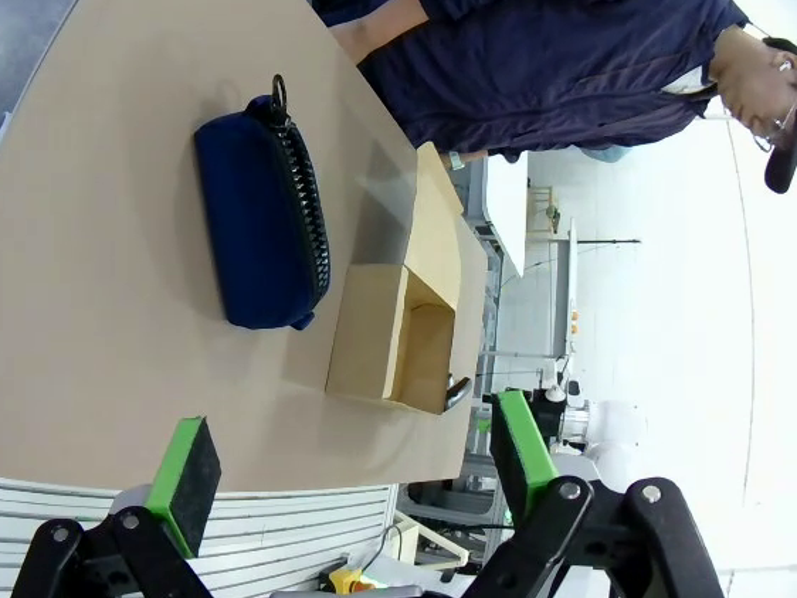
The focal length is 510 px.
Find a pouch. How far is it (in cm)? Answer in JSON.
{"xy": [261, 220], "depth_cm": 46.0}
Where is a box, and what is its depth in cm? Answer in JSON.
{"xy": [393, 335], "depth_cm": 65.0}
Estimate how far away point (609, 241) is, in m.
4.216
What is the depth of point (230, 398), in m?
0.512
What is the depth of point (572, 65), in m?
0.734
